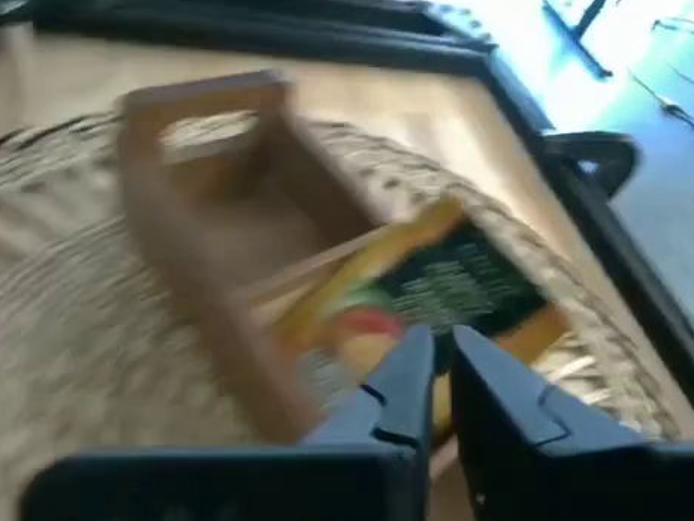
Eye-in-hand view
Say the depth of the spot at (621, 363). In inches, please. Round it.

9 inches from the camera.

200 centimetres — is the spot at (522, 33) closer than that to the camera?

No

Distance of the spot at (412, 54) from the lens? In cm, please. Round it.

Maybe 36 centimetres.

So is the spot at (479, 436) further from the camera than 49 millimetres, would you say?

Yes

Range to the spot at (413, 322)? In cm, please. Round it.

Approximately 16 centimetres.

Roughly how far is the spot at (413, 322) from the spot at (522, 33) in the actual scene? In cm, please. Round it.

That's roughly 287 centimetres.

